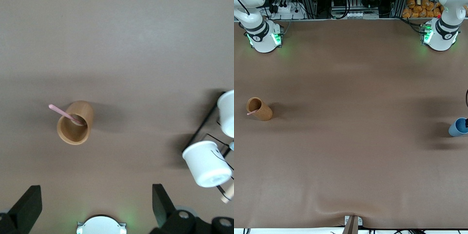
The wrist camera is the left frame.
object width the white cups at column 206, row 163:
0.086 m
